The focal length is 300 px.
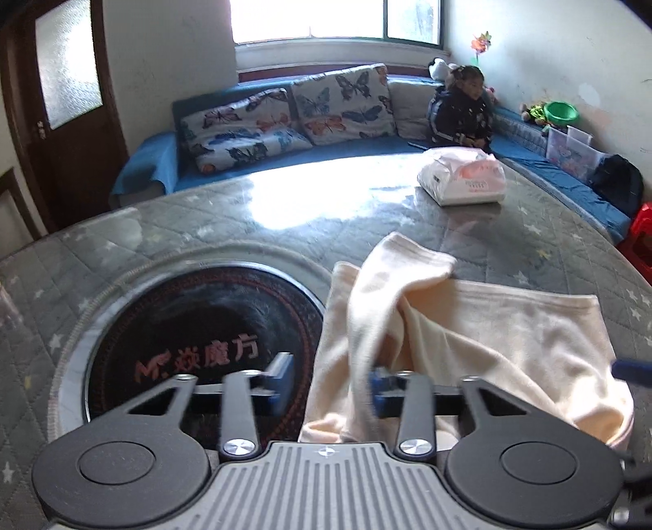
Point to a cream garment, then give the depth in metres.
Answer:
(509, 347), 0.212 metres

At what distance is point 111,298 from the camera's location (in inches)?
11.00

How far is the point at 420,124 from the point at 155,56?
171.0 cm

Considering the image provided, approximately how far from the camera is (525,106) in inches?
65.10

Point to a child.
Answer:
(465, 110)

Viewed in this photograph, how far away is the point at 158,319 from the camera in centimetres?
25.9

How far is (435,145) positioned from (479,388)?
5.996 feet

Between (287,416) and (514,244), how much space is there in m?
0.325

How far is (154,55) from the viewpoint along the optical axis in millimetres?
1161

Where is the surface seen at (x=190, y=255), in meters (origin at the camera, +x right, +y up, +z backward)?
(-0.161, 0.036, -0.326)

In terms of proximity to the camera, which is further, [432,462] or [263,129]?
[263,129]

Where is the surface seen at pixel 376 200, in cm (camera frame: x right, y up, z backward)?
(6.6, 11.8, -40.0)

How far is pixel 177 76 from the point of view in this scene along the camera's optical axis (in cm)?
130.9

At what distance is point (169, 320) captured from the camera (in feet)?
0.850

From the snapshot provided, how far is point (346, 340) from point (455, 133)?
5.446 ft

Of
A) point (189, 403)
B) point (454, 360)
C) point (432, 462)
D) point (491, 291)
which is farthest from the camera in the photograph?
point (491, 291)

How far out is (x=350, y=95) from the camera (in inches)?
60.33

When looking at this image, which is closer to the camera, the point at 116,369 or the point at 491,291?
the point at 116,369

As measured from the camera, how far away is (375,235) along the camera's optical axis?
340 millimetres

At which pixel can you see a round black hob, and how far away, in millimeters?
[196, 338], 244 millimeters

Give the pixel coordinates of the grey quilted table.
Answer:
[204, 228]
